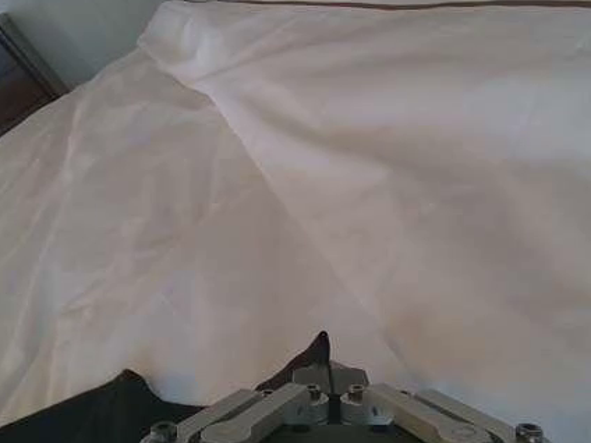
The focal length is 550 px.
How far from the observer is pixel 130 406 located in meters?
0.32

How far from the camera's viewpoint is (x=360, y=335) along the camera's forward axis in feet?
0.93

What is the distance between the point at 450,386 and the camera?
200 millimetres

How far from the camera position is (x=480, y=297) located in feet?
0.69

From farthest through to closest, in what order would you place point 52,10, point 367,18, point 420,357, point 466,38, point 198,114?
point 52,10, point 198,114, point 367,18, point 466,38, point 420,357

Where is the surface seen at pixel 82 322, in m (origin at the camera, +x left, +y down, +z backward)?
(0.179, 0.085, -0.455)

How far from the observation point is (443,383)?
204mm

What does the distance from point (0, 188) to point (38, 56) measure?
8.076 ft

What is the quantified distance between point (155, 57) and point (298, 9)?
63.6cm

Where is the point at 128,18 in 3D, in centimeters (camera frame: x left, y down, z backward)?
(95.4, -116.2, -319.4)

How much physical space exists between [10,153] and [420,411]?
1.20 m

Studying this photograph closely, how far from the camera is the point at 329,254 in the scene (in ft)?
0.99

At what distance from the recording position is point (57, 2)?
304.6 centimetres

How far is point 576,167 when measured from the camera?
0.22 m

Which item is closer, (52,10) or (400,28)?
(400,28)

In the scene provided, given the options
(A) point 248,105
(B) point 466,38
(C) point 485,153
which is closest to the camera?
(C) point 485,153

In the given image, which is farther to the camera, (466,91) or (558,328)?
(466,91)

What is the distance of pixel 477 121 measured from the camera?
0.26 meters

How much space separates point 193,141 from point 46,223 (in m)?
0.21

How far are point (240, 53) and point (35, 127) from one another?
2.778ft

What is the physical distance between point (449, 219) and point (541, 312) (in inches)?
2.59

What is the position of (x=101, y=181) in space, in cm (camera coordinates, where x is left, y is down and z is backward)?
(24.2, -4.9, -68.4)

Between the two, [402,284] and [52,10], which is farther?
[52,10]
